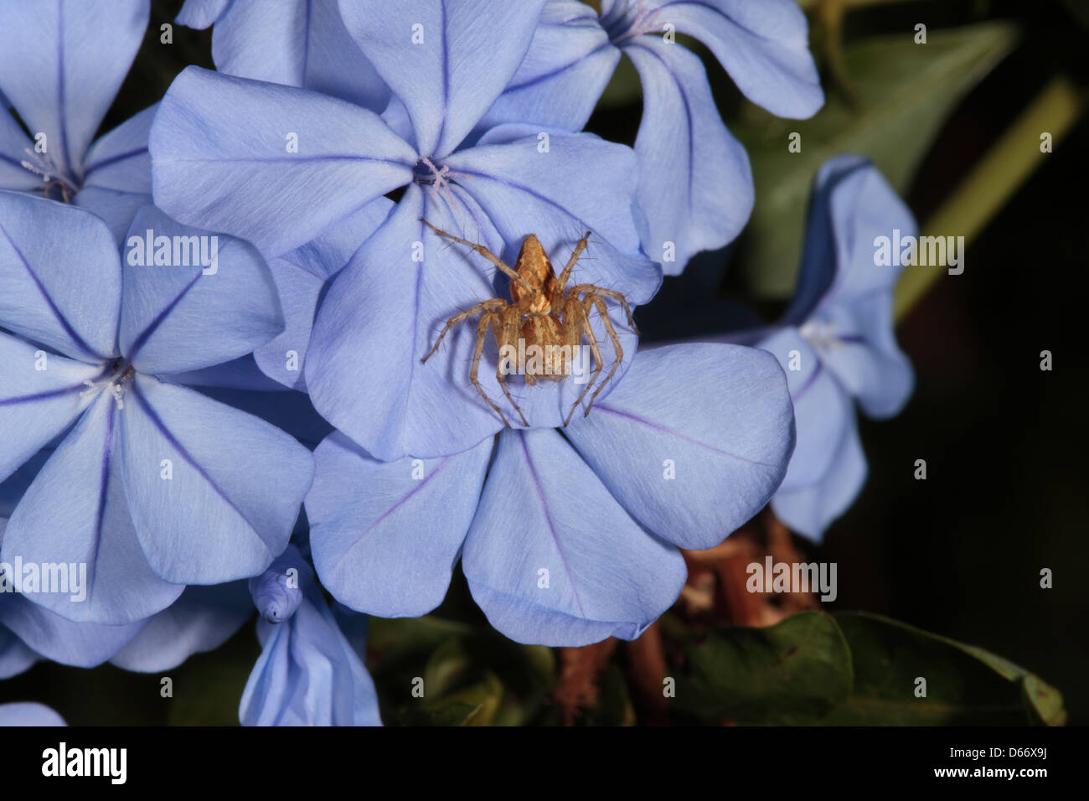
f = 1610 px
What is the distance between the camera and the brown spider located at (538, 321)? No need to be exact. 10 centimeters
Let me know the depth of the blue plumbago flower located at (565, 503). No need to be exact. 10 centimeters
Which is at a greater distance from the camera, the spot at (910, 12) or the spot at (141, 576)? the spot at (910, 12)
